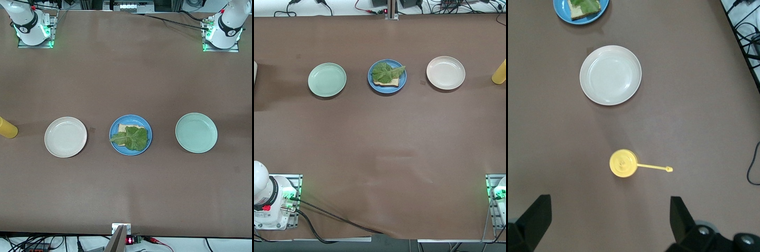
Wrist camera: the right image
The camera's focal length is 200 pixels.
Question: Tell me how far into the scene the yellow squeeze bottle at pixel <623, 163> sits, measured from the camera. Reply in plain English.
Answer: Measured from the camera, the yellow squeeze bottle at pixel <623, 163> is 449 mm away.

Question: Need the left-right offset of the yellow squeeze bottle at pixel <623, 163> wrt the fingertips. Reply in plain English.
Answer: I need to move sideways to line up with the yellow squeeze bottle at pixel <623, 163>, and the move is 8 mm to the right.

